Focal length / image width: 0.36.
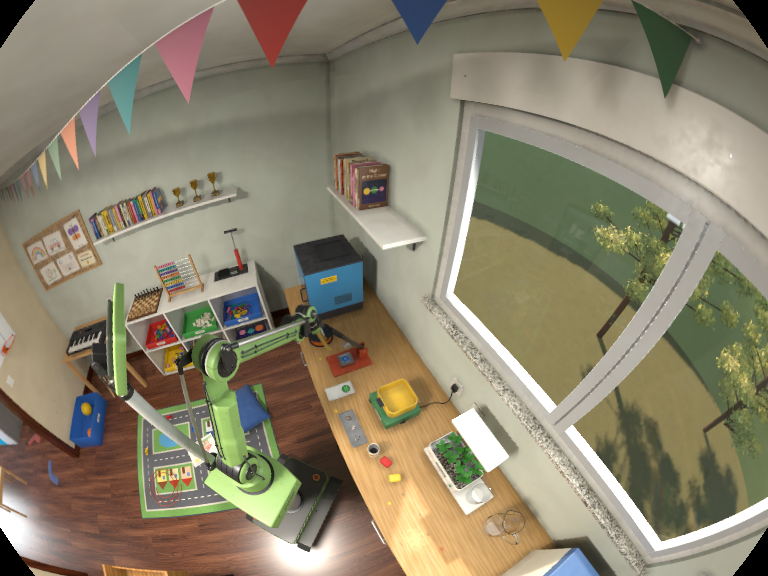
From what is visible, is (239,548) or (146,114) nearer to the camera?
(239,548)

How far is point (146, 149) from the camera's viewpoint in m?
1.351

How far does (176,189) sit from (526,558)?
3.097m

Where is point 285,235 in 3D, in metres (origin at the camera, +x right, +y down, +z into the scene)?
(-0.934, -0.498, 2.440)

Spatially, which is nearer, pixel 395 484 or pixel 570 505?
pixel 570 505

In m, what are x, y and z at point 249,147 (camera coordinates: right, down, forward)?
(-1.080, -1.128, 1.805)

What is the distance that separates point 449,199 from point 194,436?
263.9 cm

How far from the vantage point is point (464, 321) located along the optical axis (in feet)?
3.654

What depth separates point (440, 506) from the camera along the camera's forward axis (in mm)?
923

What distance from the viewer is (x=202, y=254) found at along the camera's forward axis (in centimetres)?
212.4

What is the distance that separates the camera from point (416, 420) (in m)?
1.273

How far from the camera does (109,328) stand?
394 millimetres

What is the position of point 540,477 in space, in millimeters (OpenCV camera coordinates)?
(639, 774, 795)

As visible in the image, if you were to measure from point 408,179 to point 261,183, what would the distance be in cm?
147.8

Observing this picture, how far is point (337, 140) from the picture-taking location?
1932 millimetres

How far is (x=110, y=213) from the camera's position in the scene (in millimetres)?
1324

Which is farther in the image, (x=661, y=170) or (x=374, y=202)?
(x=374, y=202)

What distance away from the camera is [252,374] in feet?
7.662

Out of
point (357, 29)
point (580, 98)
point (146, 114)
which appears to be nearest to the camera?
point (580, 98)

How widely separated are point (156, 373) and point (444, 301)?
3.047m

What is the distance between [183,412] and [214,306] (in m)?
1.096

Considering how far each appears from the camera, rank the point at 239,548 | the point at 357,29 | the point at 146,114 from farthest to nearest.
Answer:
the point at 146,114 > the point at 239,548 > the point at 357,29

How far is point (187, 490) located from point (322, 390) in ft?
5.415
